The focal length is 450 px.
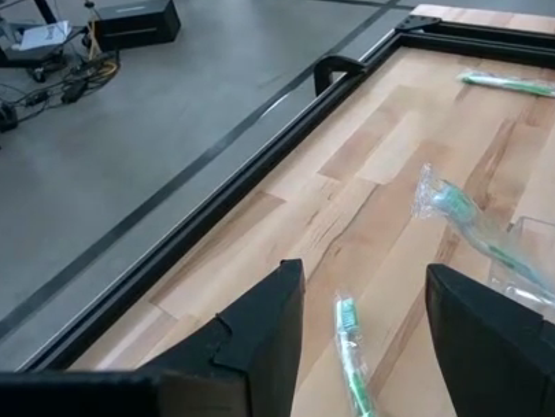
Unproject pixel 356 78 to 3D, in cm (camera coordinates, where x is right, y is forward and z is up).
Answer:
(11.7, 64.2, 19.0)

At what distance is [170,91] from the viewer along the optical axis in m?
2.639

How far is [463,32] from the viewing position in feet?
2.266

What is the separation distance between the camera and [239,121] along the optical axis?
226.1 centimetres

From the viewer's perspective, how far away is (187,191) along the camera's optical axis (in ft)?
6.323

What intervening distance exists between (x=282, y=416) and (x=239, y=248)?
1.234 ft

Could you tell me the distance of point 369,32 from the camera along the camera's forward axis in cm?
275.0

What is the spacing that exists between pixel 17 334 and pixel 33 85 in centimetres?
195.3

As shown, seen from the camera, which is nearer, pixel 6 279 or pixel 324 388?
pixel 324 388

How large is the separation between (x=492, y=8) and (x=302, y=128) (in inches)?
109.16

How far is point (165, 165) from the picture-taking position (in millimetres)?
2099

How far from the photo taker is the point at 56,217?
6.453ft

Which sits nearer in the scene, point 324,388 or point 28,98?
point 324,388

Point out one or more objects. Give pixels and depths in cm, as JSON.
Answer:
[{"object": "toothbrush", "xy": [355, 369], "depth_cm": 33.5}]

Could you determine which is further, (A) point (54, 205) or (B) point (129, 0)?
(B) point (129, 0)

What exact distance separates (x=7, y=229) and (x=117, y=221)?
0.491 m

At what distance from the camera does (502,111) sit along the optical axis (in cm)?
54.0

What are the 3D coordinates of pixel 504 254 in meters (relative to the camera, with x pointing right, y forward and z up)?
(0.208, 0.386, -0.042)
